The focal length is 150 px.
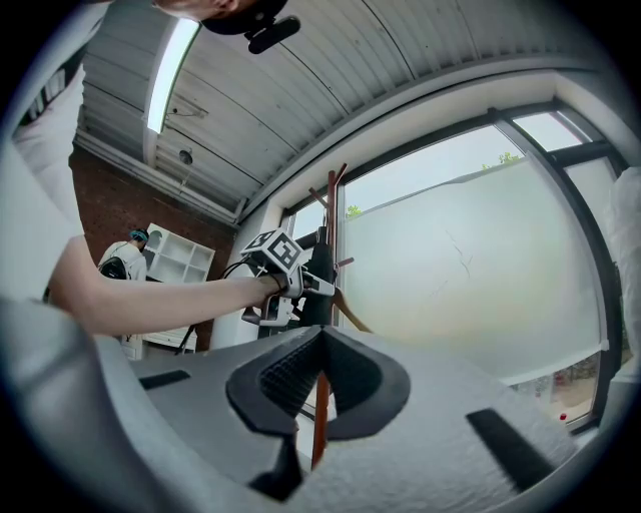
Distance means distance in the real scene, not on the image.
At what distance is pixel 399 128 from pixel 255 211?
205.6 cm

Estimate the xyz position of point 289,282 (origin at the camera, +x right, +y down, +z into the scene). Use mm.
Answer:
(-51, 48, 239)

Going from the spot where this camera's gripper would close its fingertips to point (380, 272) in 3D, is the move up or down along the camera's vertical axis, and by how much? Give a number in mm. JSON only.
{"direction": "down", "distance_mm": 77}

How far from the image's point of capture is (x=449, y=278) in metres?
0.66

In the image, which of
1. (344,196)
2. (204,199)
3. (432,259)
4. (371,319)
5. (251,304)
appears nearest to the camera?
(251,304)

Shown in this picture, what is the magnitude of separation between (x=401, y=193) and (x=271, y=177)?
5.296 ft

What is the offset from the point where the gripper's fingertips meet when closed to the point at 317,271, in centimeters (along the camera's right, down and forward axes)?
(-0.2, -0.9, 25.2)

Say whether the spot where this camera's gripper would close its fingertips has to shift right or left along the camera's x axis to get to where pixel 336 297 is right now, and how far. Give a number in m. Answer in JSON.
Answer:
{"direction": "right", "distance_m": 0.042}

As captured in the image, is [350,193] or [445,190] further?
[350,193]

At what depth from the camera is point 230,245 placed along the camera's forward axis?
7.759ft

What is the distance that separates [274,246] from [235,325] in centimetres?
152.5

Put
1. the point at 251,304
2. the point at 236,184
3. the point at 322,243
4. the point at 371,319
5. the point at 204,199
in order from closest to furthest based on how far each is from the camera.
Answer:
the point at 251,304 → the point at 322,243 → the point at 371,319 → the point at 204,199 → the point at 236,184

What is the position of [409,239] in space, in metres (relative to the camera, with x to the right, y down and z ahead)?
(0.560, -0.080, 0.889)

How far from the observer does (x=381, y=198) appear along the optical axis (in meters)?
1.17

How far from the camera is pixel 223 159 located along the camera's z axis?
159.4 centimetres

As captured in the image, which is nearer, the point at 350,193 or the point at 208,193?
the point at 350,193

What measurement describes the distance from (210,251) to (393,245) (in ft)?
7.45

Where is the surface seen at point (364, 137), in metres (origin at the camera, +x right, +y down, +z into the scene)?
(0.364, -0.988, 1.094)

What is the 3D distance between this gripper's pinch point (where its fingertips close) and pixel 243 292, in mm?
158

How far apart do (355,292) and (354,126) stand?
1.40 m

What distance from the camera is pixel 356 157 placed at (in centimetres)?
129.4

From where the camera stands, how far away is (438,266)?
72.1cm

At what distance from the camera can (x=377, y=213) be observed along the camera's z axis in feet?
3.69

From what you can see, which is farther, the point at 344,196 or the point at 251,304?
the point at 344,196

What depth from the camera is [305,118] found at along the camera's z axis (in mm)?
1200

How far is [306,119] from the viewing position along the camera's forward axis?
3.968 ft

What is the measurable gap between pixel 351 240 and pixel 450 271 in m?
0.74
